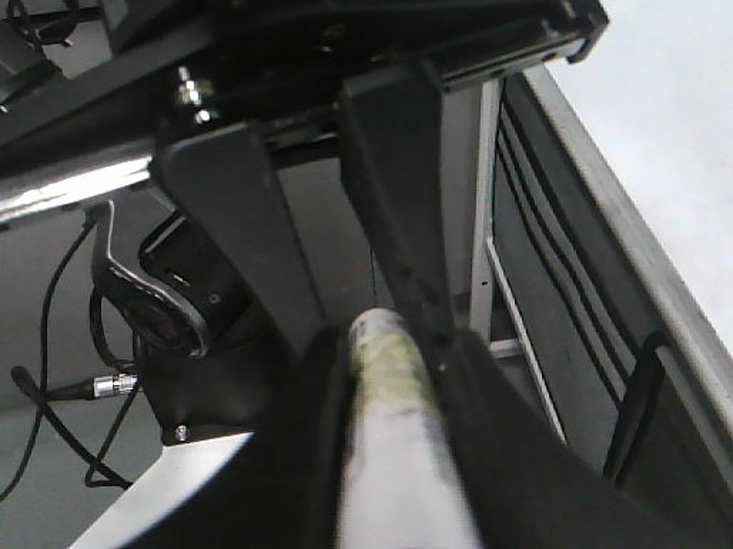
How long is a straight line from the fingertips to the similar pale taped marker at <387, 437>? A rough figure will do. Spell it out.
Answer:
four centimetres
How far are the gripper fingertips from the board at <713, 79>? A rough figure will do. Spell it out.
Answer:
forty centimetres
